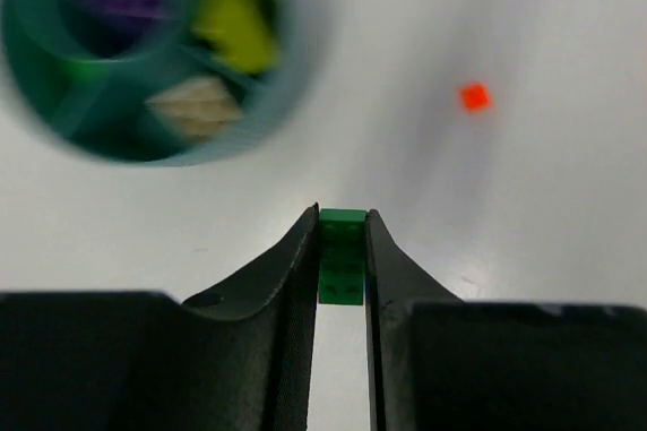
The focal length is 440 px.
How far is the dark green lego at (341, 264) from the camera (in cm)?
13.9
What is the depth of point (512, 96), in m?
0.308
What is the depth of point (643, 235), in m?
0.304
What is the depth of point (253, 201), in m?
0.307
